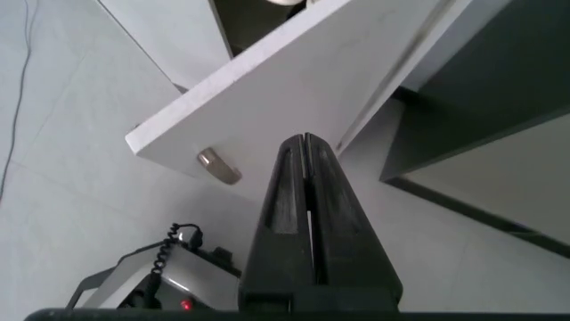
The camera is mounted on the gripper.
the spot at x=61, y=249 camera distance	103.6 centimeters
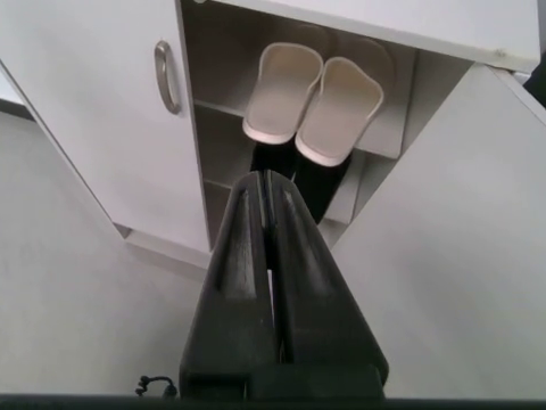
the bare floor @ x=11, y=262 camera distance	101.6 centimeters
